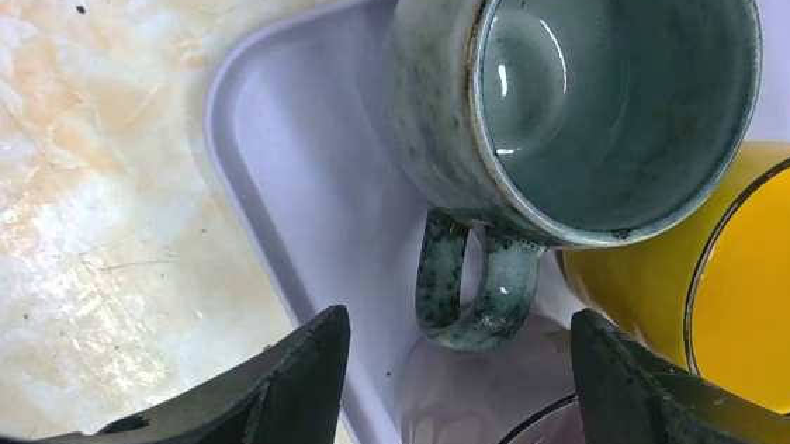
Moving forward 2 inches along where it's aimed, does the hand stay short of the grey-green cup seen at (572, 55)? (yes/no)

Yes.

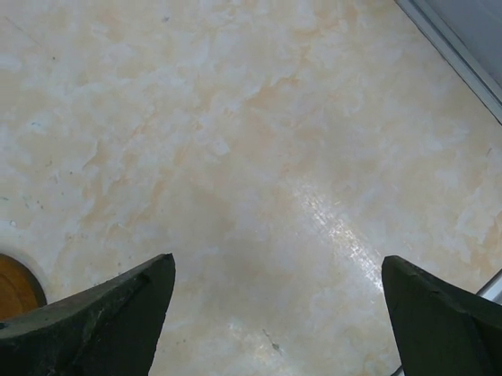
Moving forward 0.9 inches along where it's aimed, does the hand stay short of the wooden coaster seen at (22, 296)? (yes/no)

Yes.

